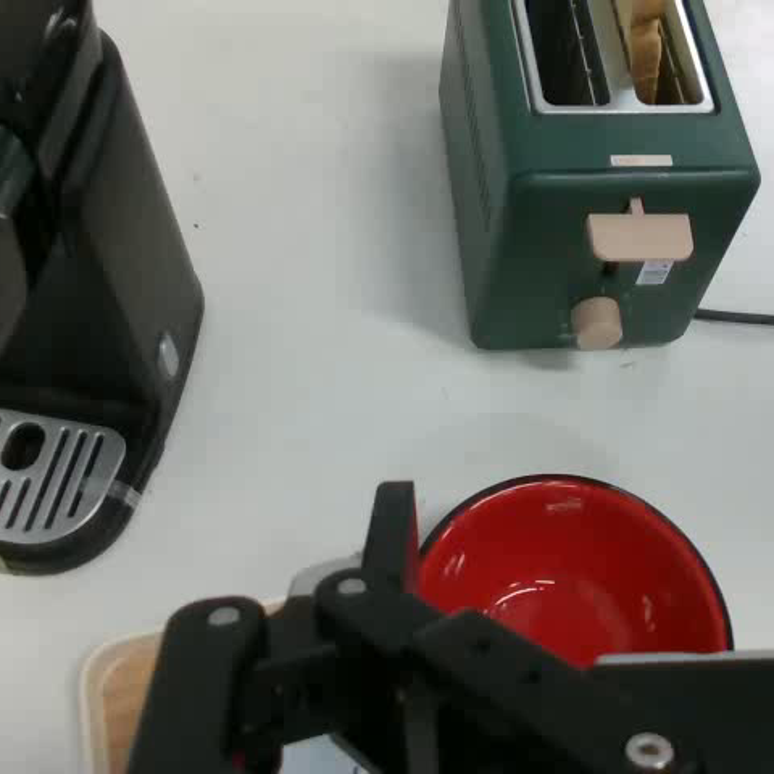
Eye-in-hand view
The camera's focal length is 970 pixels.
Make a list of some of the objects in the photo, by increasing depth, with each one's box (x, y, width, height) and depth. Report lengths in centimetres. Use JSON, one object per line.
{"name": "green toaster", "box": [440, 0, 319, 350], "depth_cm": 46.2}
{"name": "wooden tray", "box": [81, 558, 277, 216], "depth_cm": 46.4}
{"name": "red bowl", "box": [419, 476, 313, 192], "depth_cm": 50.7}

